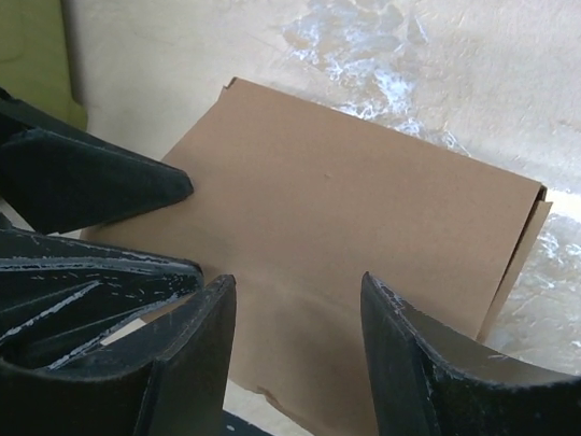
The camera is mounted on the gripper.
Tell which is farther away: the spot at column 180, row 149 or the spot at column 144, row 15.
the spot at column 144, row 15
How far into the scene is the spot at column 319, row 42, counting from the camera?
28.5cm
Looking at this photo, what's the depth of the spot at column 126, row 85?
35.2cm
Depth to the spot at column 59, row 290, please.
14.2cm
Tell me how far it is between the spot at column 126, row 85 and the spot at column 59, row 290.
25.5cm
distance from the spot at column 565, row 244 to the spot at column 144, row 15?
34.4cm
depth from camera for the spot at column 565, row 244
21.9cm
So how far away from us is the spot at column 345, row 57 in this picture?
27.7cm
